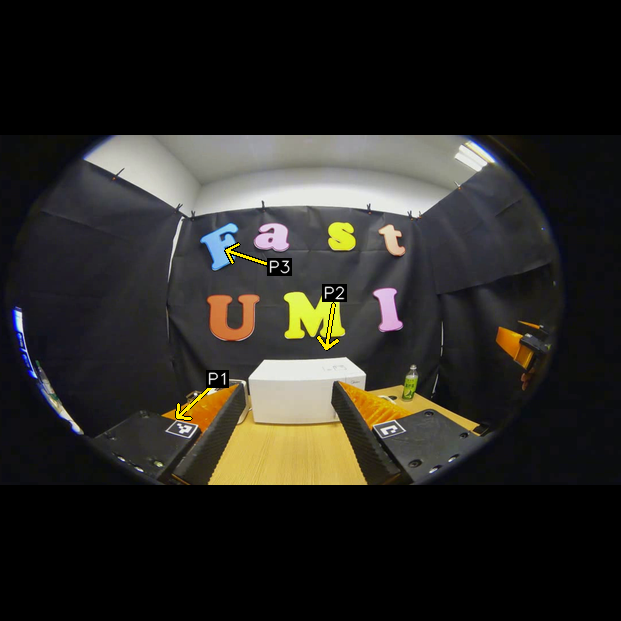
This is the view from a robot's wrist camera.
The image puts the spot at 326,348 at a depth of 38.2 inches.
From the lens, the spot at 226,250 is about 38.8 inches away.
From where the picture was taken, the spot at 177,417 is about 2.7 inches away.
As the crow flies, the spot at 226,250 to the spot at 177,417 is 44.4 inches.
